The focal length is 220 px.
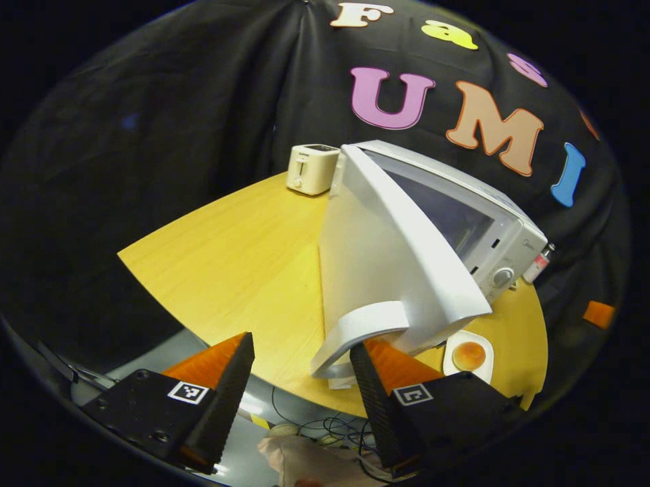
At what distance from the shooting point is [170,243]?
371 mm

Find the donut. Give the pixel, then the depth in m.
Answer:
[468,354], 0.269 m

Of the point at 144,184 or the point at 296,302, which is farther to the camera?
the point at 144,184

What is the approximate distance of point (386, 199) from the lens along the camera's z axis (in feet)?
0.56

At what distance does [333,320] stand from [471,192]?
31.3 cm

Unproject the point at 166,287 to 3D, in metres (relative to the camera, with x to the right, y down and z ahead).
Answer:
(-0.263, 0.084, 0.285)

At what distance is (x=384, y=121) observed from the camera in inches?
26.25

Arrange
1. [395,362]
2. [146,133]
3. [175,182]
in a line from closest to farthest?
[395,362], [146,133], [175,182]

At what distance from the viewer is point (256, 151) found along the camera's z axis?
0.84m

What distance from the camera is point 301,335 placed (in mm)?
289

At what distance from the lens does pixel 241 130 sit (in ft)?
2.30

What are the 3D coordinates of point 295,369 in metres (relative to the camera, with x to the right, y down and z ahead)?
(-0.035, 0.190, 0.240)

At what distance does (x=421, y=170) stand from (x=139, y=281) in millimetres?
528

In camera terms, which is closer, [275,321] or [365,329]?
[365,329]

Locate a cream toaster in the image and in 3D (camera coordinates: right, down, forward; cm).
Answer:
(310,169), at (-4.1, -25.8, 62.7)

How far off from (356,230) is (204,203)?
2.216 feet

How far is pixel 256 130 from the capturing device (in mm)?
764

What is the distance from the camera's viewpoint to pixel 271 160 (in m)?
0.93

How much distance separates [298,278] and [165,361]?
93.4cm
